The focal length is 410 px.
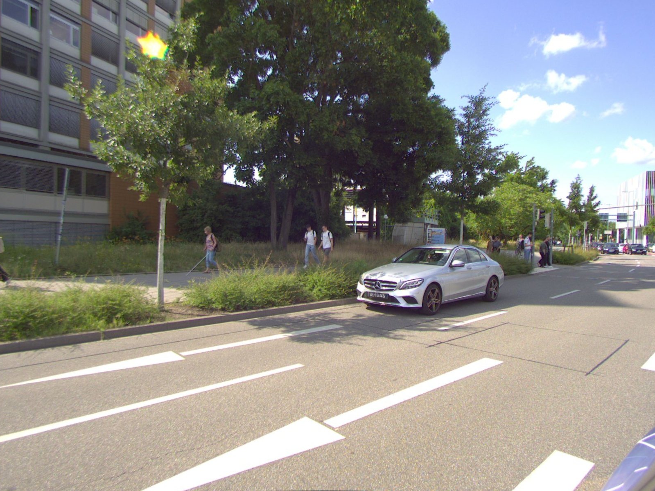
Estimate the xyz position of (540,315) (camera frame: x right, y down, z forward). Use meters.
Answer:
(4.34, 1.38, 8.32)

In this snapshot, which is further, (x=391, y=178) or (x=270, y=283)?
(x=391, y=178)

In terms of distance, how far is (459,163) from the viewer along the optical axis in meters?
15.1

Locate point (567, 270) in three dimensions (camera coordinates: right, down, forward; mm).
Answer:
(12536, 1244, 21283)

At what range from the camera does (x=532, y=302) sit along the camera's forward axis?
1007 centimetres

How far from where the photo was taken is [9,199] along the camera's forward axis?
18773 millimetres

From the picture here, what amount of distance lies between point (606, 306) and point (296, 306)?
734 centimetres

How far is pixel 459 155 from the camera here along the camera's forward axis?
15.2 metres

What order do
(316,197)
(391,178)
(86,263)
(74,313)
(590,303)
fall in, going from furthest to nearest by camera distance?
(316,197) > (391,178) > (86,263) > (590,303) > (74,313)

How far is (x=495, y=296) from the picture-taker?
1044 centimetres

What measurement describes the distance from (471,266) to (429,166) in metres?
11.4

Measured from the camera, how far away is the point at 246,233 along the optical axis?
30668 millimetres

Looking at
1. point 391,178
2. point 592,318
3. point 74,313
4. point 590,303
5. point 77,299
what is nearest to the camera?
point 74,313

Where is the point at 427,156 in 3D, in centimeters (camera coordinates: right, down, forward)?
(468, -400, 1892)

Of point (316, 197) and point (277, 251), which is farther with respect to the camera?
point (316, 197)

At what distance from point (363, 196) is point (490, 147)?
8.01m

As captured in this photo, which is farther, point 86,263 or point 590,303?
point 86,263

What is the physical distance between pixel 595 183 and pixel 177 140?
4282 cm

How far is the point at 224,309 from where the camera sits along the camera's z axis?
27.0ft

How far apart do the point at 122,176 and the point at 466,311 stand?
24.1 ft

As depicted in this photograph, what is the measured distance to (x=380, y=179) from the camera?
21103 millimetres

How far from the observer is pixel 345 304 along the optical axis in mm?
9626

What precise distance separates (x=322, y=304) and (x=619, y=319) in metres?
5.96
